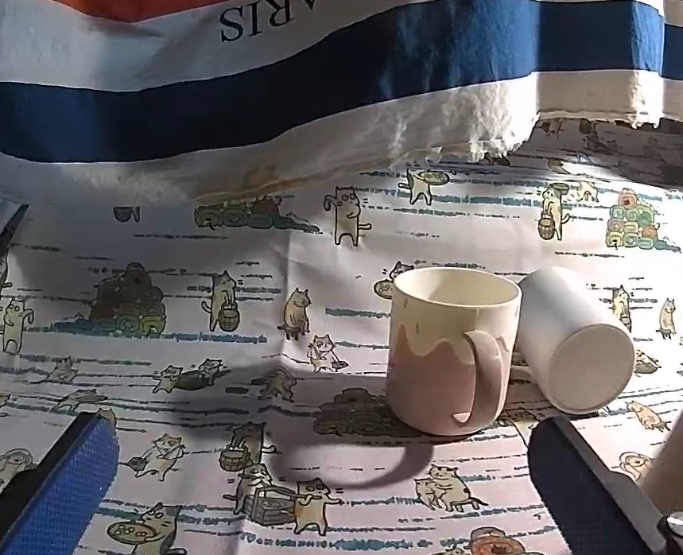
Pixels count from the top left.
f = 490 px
Which of pixel (200,531) and pixel (180,275) is at the greater distance from the camera?
pixel (180,275)
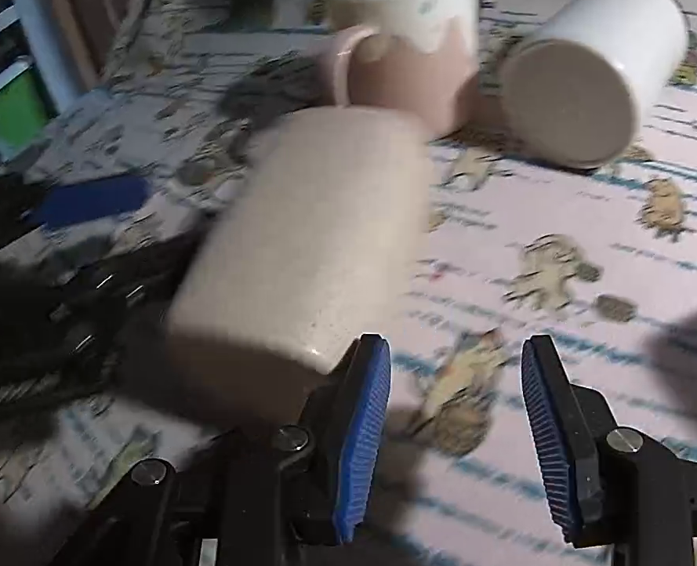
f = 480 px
Which of pixel (584,198) and pixel (84,83) is at the greater distance from the camera?
pixel (84,83)
